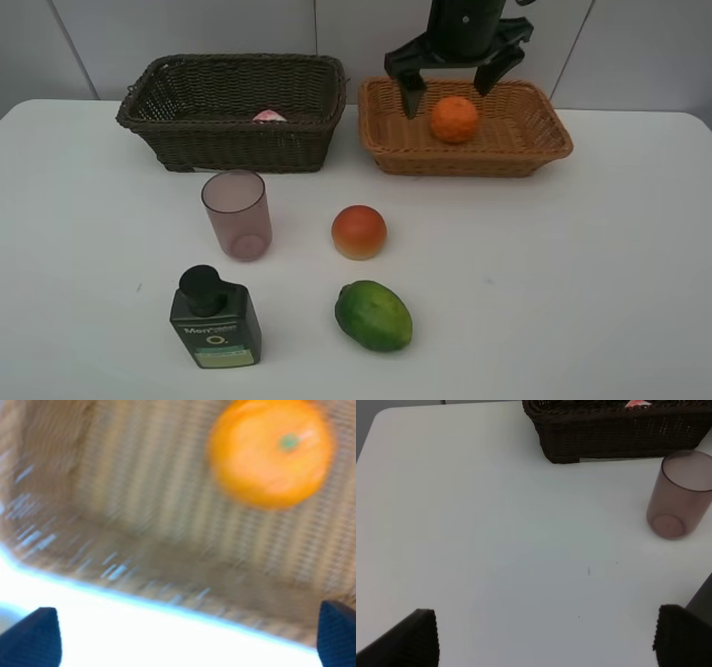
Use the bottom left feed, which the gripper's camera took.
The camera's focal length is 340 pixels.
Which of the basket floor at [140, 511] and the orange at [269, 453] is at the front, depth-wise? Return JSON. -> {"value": "orange"}
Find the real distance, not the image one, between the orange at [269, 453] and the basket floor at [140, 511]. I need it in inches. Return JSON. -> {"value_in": 4.1}
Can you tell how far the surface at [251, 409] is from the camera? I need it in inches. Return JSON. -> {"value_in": 8.3}
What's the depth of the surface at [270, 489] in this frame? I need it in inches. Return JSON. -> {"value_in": 8.6}
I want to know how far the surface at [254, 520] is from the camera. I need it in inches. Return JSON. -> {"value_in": 10.4}
